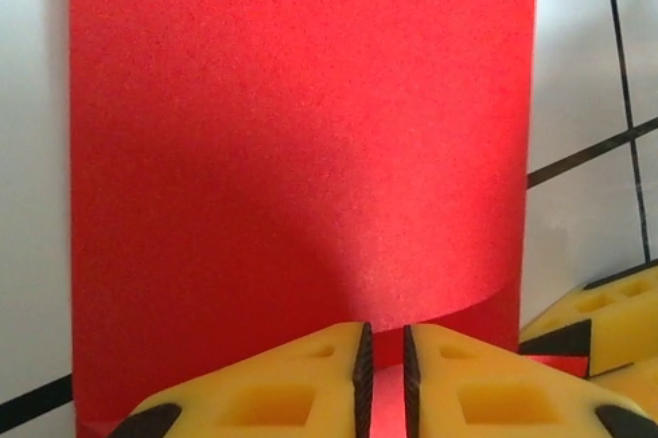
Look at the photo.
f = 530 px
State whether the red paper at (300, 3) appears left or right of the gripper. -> left
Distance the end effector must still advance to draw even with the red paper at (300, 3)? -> 3 centimeters
